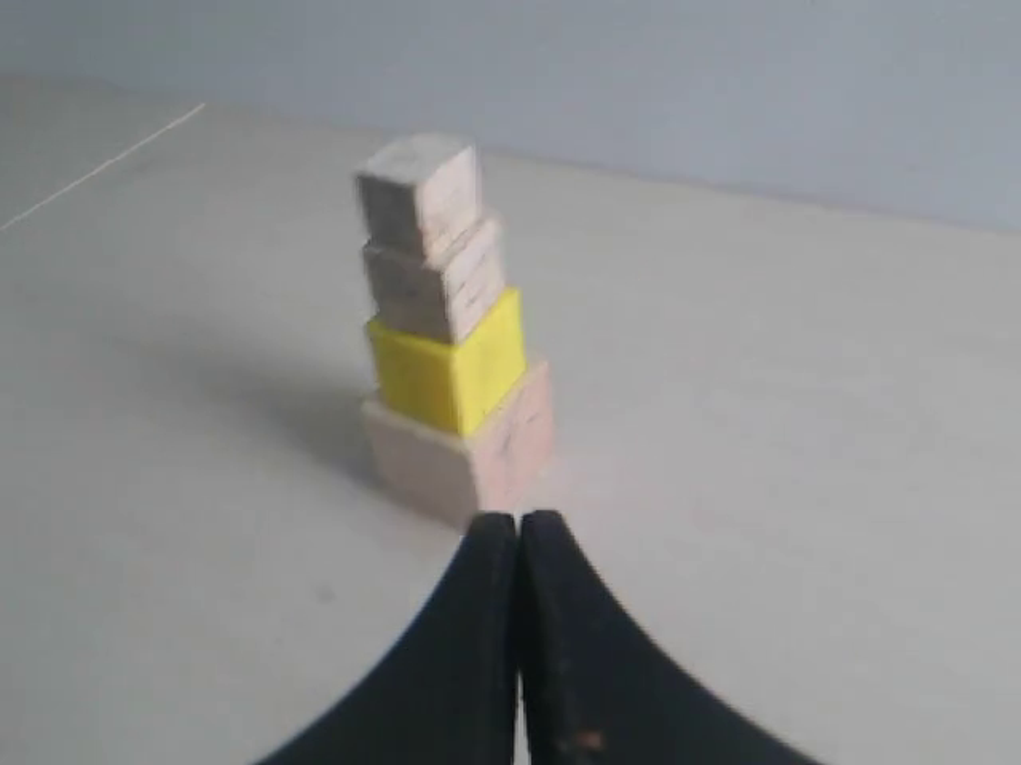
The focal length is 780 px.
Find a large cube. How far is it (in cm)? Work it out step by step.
Position in the image: (452, 477)
Opposite edges: (377, 469), (552, 432)
Size in the image = √((552 - 377)² + (469 - 432)²) = 179 px
Physical size ≈ 11.2 cm
Distance = focal length × physical size / size in the image = 780 × 11.2 / 179 = 48.8 cm
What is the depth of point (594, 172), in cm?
77.3
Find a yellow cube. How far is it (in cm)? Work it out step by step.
Position in the image: (444, 386)
Opposite edges: (380, 385), (523, 353)
Size in the image = √((523 - 380)² + (385 - 353)²) = 147 px
Physical size ≈ 8.2 cm
Distance = focal length × physical size / size in the image = 780 × 8.2 / 147 = 43.5 cm
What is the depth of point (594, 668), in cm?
7.5
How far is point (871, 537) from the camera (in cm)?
44.1
